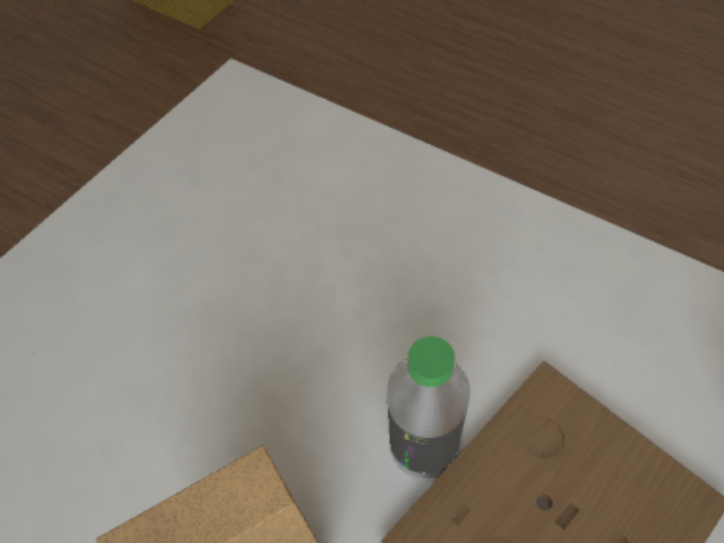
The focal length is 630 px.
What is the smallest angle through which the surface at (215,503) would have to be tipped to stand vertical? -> 90°
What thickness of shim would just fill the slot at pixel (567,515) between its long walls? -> 0.9 cm
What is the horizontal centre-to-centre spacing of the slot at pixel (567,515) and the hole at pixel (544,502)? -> 2.0 cm
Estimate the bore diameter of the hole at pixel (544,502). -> 1.3 cm
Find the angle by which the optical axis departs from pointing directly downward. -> 35°
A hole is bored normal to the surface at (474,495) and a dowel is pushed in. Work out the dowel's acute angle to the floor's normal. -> 0°
